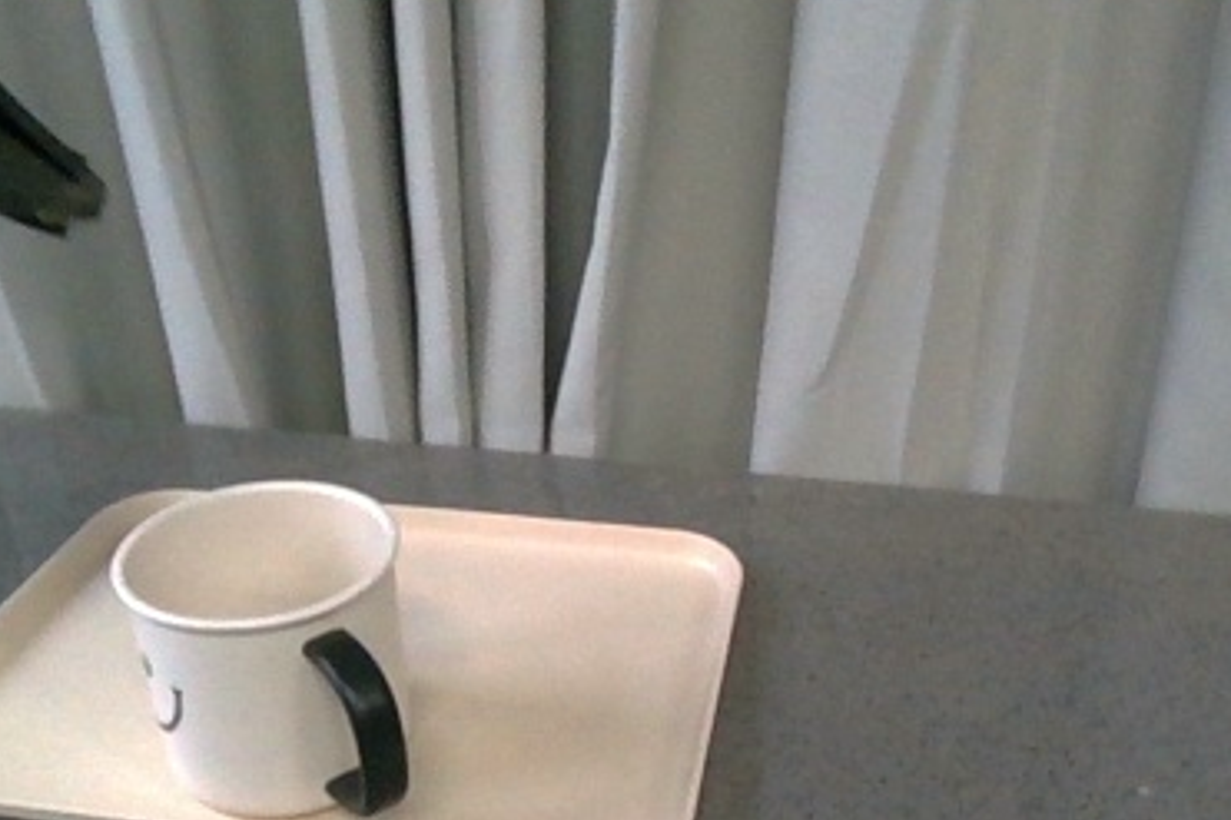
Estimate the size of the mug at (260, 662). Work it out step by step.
Real size ≈ 11.6 cm
Opposite edges: (249, 486), (270, 814)
Size in pixels = √((270 − 249)² + (814 − 486)²) = 329 px
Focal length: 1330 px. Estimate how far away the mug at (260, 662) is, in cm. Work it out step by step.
Depth = focal length × real size / size in pixels = 1330 × 11.6 / 329 = 46.9 cm
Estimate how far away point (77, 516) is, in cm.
64.1
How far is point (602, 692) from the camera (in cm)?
51.7
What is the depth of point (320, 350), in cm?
71.1
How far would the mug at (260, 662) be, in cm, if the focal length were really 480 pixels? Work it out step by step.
Depth = focal length × real size / size in pixels = 480 × 11.6 / 329 = 16.9 cm
